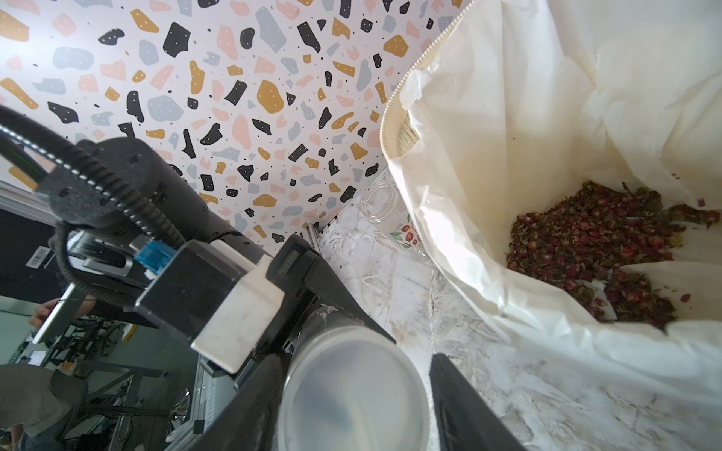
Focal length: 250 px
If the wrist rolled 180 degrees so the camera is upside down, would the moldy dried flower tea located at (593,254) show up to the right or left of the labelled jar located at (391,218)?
left
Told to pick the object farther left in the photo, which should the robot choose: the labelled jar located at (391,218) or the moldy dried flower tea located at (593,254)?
the labelled jar
